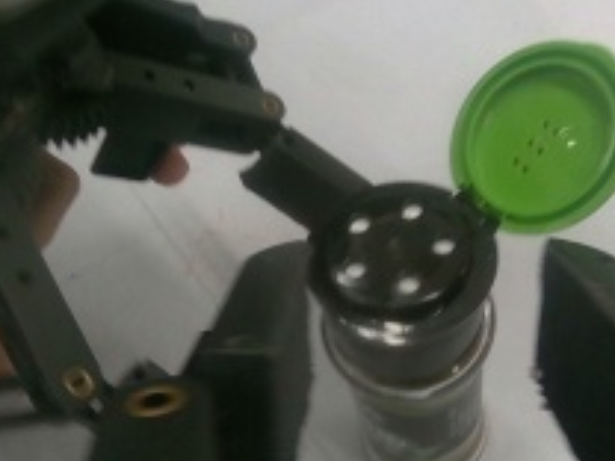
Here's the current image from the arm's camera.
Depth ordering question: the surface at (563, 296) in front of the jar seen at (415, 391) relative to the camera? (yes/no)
Yes
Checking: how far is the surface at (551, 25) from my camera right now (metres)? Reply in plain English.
Relative to the camera, the surface at (551, 25) sits at a depth of 0.327 metres.
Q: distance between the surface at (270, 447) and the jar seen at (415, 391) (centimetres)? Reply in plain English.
Between the surface at (270, 447) and the jar seen at (415, 391), the distance is 7.3 centimetres.
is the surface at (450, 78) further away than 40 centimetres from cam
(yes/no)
No
